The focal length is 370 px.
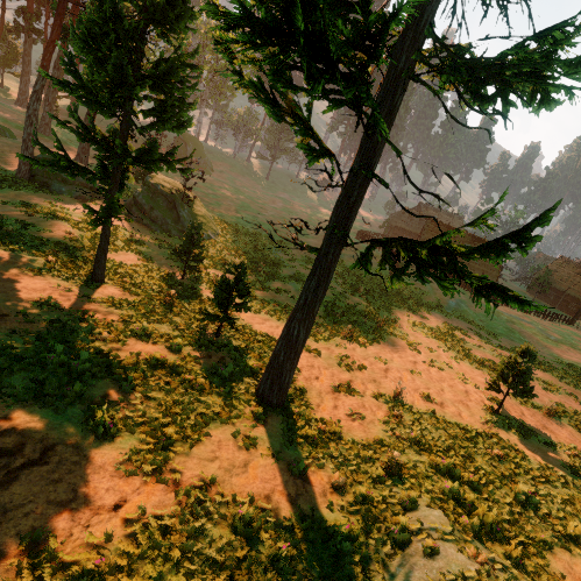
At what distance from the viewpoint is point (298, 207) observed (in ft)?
213

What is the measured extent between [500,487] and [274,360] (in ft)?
26.2

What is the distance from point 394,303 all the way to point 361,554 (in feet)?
81.0

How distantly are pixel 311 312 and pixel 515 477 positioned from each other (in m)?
8.63

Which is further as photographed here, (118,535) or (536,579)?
(536,579)

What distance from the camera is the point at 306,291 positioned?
36.0 feet

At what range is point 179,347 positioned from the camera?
13349 millimetres

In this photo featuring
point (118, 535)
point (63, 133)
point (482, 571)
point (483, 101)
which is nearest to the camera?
point (118, 535)

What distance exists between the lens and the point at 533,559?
8815 millimetres

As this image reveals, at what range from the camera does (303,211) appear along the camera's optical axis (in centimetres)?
6363

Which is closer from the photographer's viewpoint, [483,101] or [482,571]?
[482,571]

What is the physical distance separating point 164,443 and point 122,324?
642 centimetres

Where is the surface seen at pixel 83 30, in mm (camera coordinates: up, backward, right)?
(8233, -11909, -6525)

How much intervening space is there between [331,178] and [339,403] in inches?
356

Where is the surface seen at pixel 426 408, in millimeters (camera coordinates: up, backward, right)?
(-4964, -15660, 5809)

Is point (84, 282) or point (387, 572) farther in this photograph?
point (84, 282)

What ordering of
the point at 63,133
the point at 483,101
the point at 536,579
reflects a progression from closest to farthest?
the point at 536,579, the point at 483,101, the point at 63,133

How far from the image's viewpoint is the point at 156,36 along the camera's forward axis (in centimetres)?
1446

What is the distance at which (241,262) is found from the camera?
14.3 metres

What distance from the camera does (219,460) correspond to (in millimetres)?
9148

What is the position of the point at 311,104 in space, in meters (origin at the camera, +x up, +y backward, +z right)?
(5.75, -11.28, 0.67)

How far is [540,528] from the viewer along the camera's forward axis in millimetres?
9991

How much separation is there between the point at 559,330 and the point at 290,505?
46.2 meters
